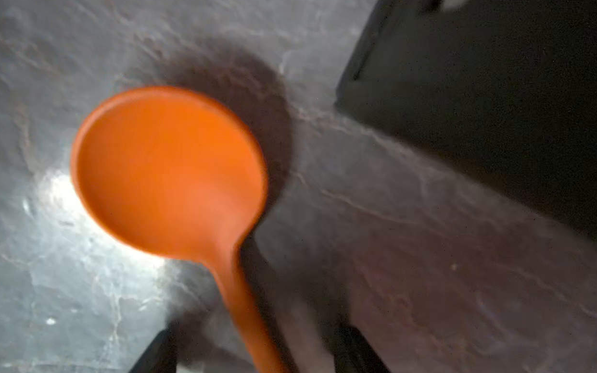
Q: What's the z-distance of the point at (x=354, y=372) from the camera (cm)? Roughly is fine. Return JSON.
A: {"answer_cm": 9}
Q: If you measured straight from the point at (x=245, y=251) to the point at (x=346, y=179) with a ruler, what would you get (cm)? Roughly is fine. Return JSON.
A: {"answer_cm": 3}
Q: Q: distance between the point at (x=234, y=338) and the point at (x=354, y=372) (cm)? Roughly is fine. Return JSON.
A: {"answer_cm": 4}
Q: Compute the depth of the point at (x=236, y=298) in camera coordinates. (in cm) Roughly is fine. Return JSON.
A: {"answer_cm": 9}
Q: i need the depth for the point at (x=45, y=26)
(in cm) Roughly is fine. Return JSON.
A: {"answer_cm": 6}
Q: Is the point at (x=245, y=251) more than 20 cm from where the picture was taken? Return JSON.
A: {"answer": false}
Q: How far is the point at (x=37, y=65) from me, looking through this camera (cm)? Roughly is fine. Return JSON.
A: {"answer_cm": 7}
